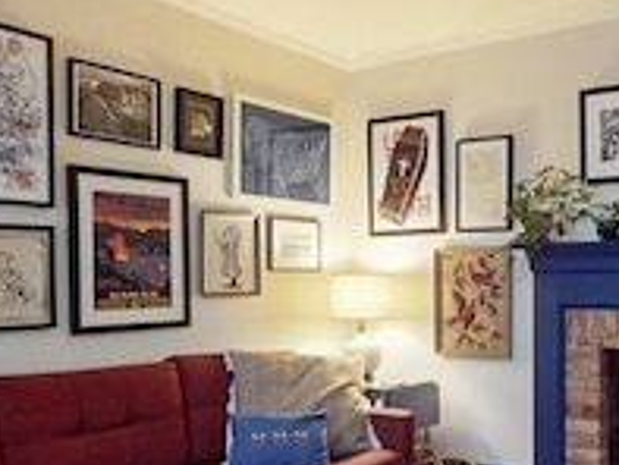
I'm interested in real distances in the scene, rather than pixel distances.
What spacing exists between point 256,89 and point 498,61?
4.05 ft

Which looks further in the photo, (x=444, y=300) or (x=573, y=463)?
(x=444, y=300)

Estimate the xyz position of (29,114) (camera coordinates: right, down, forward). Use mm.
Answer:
(-960, -426, 3429)

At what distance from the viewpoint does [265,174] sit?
4246 millimetres

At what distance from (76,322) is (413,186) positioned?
1791mm

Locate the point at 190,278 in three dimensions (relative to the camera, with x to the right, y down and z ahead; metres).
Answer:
(-0.48, 0.22, 3.91)

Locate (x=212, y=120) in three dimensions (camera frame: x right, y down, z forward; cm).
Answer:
(-39, -51, 403)

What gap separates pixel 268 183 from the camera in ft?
14.0

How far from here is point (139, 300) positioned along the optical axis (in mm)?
3700

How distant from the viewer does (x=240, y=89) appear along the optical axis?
418cm

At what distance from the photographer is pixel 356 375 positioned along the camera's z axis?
3.66 meters

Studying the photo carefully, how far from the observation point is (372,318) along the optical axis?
14.5ft

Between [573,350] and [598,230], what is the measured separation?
1.96 feet

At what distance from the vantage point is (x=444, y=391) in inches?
164

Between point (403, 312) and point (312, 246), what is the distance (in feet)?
2.01

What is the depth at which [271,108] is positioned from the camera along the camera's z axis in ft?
14.1

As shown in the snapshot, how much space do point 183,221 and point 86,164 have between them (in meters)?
0.49

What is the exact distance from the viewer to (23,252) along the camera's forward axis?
3.39 m

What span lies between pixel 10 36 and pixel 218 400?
1.59 m

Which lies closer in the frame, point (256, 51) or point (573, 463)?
point (573, 463)
